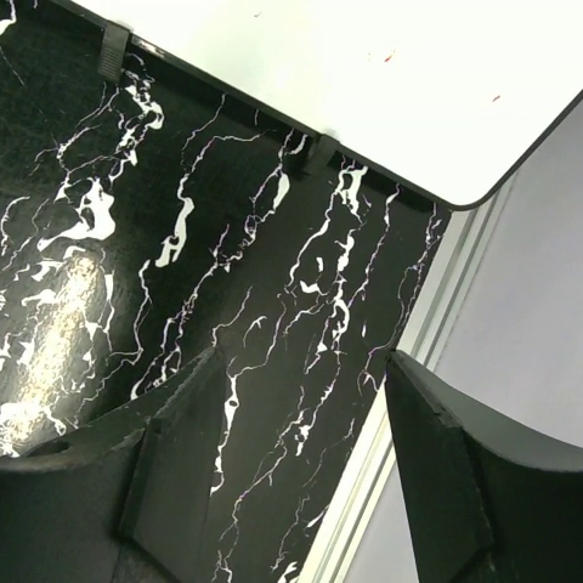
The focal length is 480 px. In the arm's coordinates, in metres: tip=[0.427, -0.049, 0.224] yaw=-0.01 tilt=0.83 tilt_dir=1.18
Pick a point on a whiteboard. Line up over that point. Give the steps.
Whiteboard: pixel (440, 90)
Going straight down, the gripper lands at: (196, 293)
Error right in the picture ≈ 0.153 m
Error up in the picture ≈ 0.137 m
Picture right, in the arm's axes = (cos(yaw), sin(yaw)) = (cos(-0.01), sin(-0.01)) = (1.000, -0.010)
Picture up, in the arm's axes = (-sin(yaw), cos(yaw)) = (0.010, 1.000)
Move = error right × picture right + error up × picture up = 0.153 × (1.000, -0.010) + 0.137 × (0.010, 1.000) = (0.154, 0.135) m
New position = tip + move = (0.427, -0.049) + (0.154, 0.135) = (0.581, 0.086) m
Distance to move = √(0.154² + 0.135²) = 0.205 m
Lined up before the move (within 0.02 m)? 0.205 ≥ 0.02, so no
